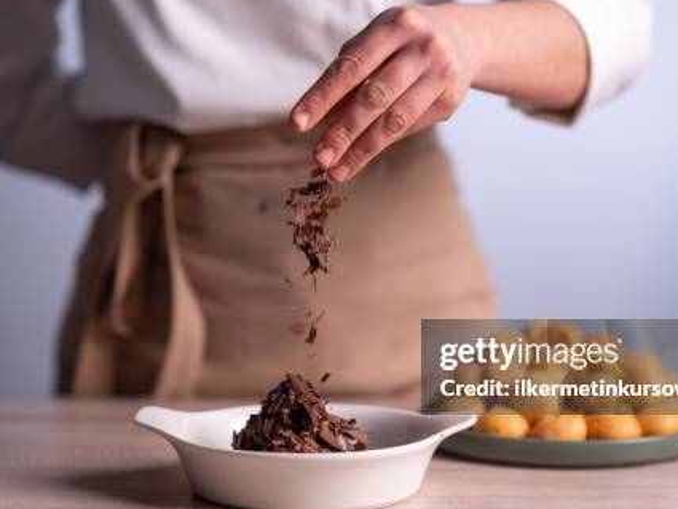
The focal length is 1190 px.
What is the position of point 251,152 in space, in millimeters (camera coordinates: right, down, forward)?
(-116, -135, 1573)

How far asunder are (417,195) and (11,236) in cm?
134

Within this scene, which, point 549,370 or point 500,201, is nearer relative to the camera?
point 549,370

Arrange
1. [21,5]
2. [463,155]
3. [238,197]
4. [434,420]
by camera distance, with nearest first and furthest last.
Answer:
1. [434,420]
2. [238,197]
3. [21,5]
4. [463,155]

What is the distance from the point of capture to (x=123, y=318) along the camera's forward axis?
5.31ft

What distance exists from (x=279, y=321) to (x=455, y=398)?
502 millimetres

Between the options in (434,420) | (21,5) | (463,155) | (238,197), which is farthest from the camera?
(463,155)

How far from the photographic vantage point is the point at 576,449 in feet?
3.48

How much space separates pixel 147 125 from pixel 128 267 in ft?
0.63

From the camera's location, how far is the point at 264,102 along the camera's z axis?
1529 mm

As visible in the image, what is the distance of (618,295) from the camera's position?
2.71 meters

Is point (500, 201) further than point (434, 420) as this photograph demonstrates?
Yes

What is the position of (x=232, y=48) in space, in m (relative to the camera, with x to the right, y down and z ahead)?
(-0.14, -0.27, 1.55)

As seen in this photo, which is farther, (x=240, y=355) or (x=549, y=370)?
(x=240, y=355)

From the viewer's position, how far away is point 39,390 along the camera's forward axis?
2.73 m

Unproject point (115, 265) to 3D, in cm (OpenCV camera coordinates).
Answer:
(-30, 2, 160)

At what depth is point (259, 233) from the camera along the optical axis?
1576 millimetres

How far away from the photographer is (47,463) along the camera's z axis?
3.62 ft

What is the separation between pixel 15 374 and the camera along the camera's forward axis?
2728 mm

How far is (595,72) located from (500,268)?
1376 millimetres

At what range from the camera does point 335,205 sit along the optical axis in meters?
1.02

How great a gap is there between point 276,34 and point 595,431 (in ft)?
2.34

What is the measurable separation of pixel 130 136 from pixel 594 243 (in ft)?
4.67
